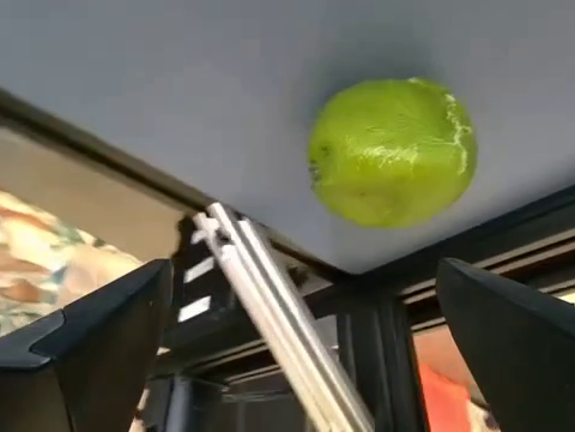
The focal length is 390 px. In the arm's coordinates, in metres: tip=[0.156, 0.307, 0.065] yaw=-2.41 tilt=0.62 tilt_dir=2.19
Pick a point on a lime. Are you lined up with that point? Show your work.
Lime: at (393, 149)
Spot straight below the gripper: (319, 163)
Offset right in the picture ≈ 0.021 m
Offset up in the picture ≈ 0.012 m
Picture right, in the arm's axes = (cos(yaw), sin(yaw)) = (cos(-2.41), sin(-2.41)) = (-0.744, -0.668)
Picture up, in the arm's axes = (-sin(yaw), cos(yaw)) = (0.668, -0.744)
Move = offset right × picture right + offset up × picture up = 0.021 × (-0.744, -0.668) + 0.012 × (0.668, -0.744) = (-0.008, -0.023) m
Goal = tip + move = (0.156, 0.307) + (-0.008, -0.023) = (0.148, 0.284) m
Length of the move = √((-0.008)² + (-0.023)²) = 0.024 m
Lined up (within 0.02 m)? 0.024 ≥ 0.02, so no
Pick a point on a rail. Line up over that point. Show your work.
Rail: at (256, 301)
Spot straight below the gripper: (319, 163)
Offset right in the picture ≈ -0.025 m
Offset up in the picture ≈ -0.092 m
Picture right, in the arm's axes = (cos(yaw), sin(yaw)) = (cos(-2.41), sin(-2.41)) = (-0.744, -0.668)
Picture up, in the arm's axes = (-sin(yaw), cos(yaw)) = (0.668, -0.744)
Move = offset right × picture right + offset up × picture up = -0.025 × (-0.744, -0.668) + (-0.092) × (0.668, -0.744) = (-0.043, 0.085) m
Goal = tip + move = (0.156, 0.307) + (-0.043, 0.085) = (0.113, 0.392) m
Length of the move = √((-0.043)² + 0.085²) = 0.095 m
Lined up to begin with (within 0.02 m)? 0.095 ≥ 0.02, so no
